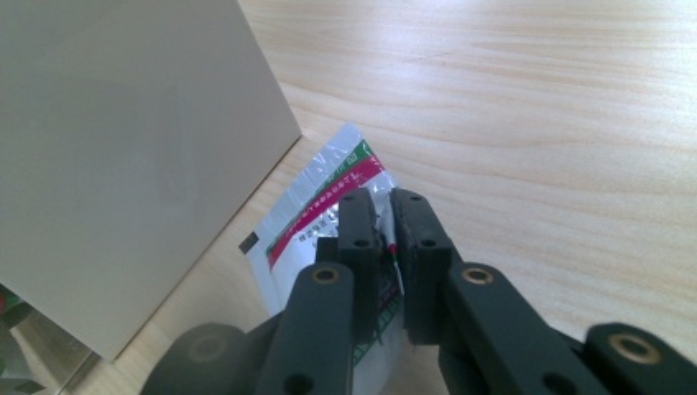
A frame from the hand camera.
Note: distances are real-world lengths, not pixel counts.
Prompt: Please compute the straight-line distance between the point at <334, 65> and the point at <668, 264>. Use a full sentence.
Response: The real-world distance between the point at <334, 65> and the point at <668, 264> is approximately 17.6 cm.

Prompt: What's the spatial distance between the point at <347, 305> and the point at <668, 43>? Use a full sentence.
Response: distance from the point at <347, 305> to the point at <668, 43> is roughly 18.8 cm

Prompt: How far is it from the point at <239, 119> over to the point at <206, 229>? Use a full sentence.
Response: The real-world distance between the point at <239, 119> and the point at <206, 229> is approximately 4.8 cm.

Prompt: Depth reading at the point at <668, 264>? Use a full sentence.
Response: From the viewpoint of this photo, the point at <668, 264> is 10.7 cm away.

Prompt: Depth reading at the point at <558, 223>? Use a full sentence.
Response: In camera coordinates, the point at <558, 223> has a depth of 12.3 cm.

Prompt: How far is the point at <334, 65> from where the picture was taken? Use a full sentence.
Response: The range from the camera to the point at <334, 65> is 20.9 cm.

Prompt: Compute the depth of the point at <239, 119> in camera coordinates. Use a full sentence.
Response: The depth at the point at <239, 119> is 14.6 cm.

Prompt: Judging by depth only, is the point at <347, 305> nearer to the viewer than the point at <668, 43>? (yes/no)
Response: yes

